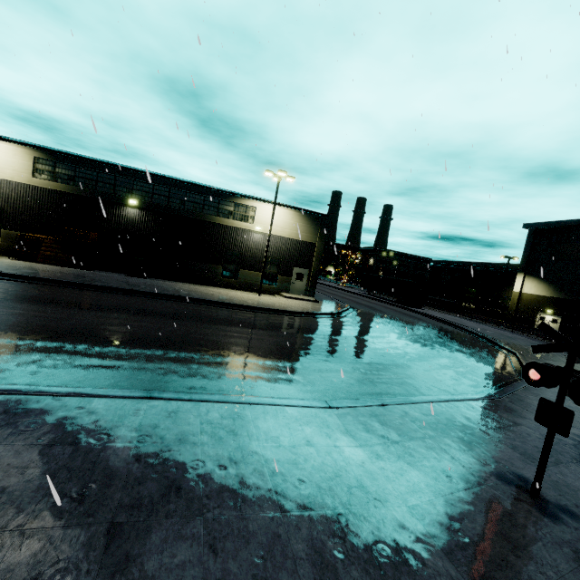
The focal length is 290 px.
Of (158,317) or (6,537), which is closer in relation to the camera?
(6,537)

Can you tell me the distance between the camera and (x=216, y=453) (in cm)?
422

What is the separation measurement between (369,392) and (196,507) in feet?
19.7

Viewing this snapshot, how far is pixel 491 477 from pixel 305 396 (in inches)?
152

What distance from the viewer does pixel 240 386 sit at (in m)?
7.13

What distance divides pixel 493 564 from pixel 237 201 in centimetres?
2461

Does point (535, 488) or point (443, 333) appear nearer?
point (535, 488)

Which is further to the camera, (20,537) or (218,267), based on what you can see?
(218,267)

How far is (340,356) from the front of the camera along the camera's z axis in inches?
448

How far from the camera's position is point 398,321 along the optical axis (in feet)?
82.0

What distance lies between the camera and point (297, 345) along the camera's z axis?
11758mm

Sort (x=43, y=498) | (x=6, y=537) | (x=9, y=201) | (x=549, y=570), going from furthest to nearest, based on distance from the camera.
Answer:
1. (x=9, y=201)
2. (x=549, y=570)
3. (x=43, y=498)
4. (x=6, y=537)

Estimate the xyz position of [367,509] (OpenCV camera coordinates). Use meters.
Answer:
(1.00, 2.83, 3.73)

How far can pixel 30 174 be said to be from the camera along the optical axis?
20625 mm

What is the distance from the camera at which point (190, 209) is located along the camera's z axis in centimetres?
2377

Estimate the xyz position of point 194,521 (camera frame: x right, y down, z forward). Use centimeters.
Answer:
(-103, 249, 311)

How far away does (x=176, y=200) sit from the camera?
23391 millimetres

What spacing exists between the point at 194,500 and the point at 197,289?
1763 centimetres

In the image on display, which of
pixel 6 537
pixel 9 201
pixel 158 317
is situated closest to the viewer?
pixel 6 537

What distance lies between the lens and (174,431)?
452 centimetres

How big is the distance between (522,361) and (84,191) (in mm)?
30590

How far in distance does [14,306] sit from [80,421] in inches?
342

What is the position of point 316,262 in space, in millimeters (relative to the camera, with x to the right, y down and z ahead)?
(2472, -2556, 26812)
